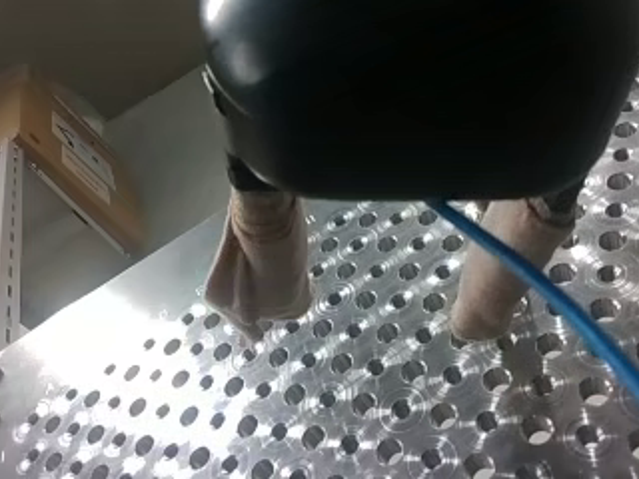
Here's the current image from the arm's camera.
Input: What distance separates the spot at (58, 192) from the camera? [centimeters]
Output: 136.9 cm.
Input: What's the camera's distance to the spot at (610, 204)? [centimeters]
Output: 21.1 cm.
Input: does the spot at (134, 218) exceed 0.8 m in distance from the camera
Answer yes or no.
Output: Yes.
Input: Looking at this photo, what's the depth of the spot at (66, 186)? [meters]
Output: 1.383 m.
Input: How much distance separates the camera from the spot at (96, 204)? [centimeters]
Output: 144.9 cm.
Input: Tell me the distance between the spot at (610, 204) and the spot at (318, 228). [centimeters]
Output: 12.1 cm.
